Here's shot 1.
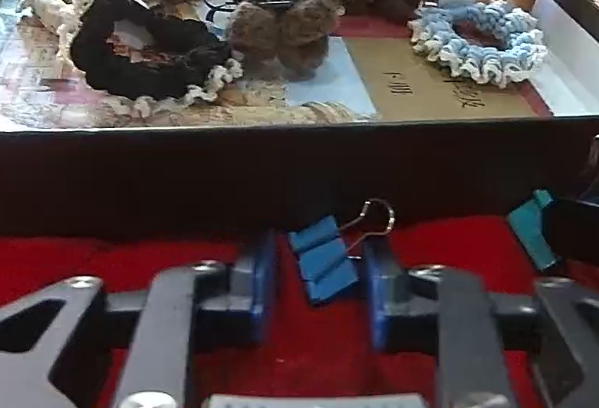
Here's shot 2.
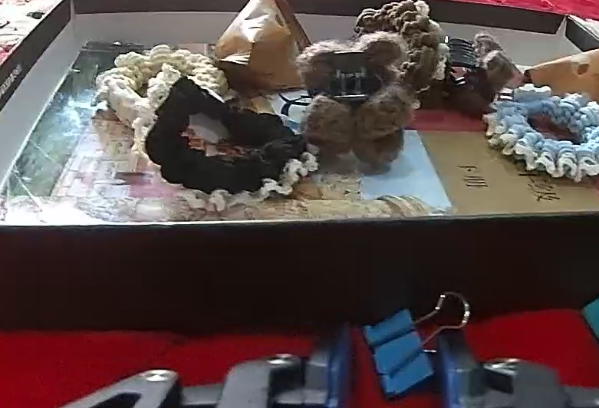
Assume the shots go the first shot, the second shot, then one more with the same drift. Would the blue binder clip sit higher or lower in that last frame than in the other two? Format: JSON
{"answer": "lower"}
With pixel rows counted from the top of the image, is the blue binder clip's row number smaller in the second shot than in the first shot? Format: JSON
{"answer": "no"}
